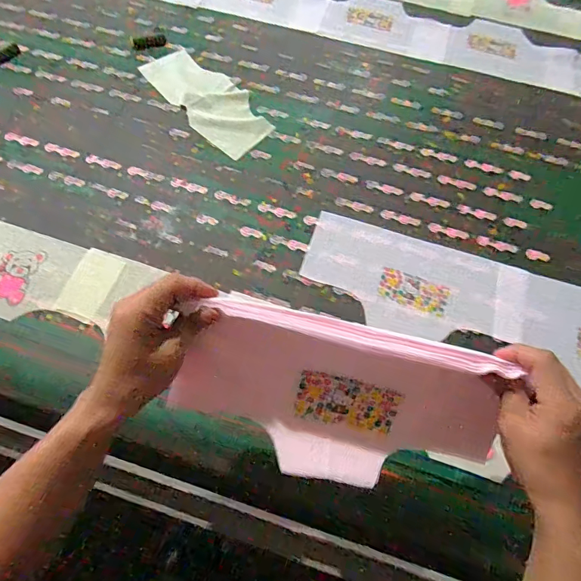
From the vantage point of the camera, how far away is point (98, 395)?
0.330 metres

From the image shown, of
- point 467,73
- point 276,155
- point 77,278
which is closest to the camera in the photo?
point 77,278

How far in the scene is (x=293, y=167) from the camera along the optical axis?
0.684 meters

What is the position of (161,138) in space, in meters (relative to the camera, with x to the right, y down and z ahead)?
(-0.222, -0.263, 0.705)

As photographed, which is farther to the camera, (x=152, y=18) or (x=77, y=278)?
(x=152, y=18)

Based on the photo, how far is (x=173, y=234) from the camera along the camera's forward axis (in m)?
0.626

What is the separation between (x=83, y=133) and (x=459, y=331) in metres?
0.694

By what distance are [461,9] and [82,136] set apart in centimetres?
83.3

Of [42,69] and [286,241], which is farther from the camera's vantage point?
[42,69]

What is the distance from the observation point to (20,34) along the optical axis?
80.1 centimetres

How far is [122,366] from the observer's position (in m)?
0.329

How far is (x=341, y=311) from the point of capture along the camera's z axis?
23.27 inches

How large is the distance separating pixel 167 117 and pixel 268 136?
0.601 feet

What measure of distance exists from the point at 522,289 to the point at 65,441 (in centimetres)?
60.1

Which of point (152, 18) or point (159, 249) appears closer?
point (159, 249)

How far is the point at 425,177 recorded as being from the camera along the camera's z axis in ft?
2.244

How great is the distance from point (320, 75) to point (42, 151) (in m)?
0.515

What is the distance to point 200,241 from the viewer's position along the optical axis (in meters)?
0.623

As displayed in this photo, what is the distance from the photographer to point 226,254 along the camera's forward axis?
616mm

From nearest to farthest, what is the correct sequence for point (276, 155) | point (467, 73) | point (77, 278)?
point (77, 278), point (276, 155), point (467, 73)

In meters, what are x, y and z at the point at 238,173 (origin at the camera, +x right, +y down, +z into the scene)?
(-0.087, -0.195, 0.679)

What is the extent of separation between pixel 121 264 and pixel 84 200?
0.135m

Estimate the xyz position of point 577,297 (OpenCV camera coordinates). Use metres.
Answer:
(0.419, 0.011, 0.596)
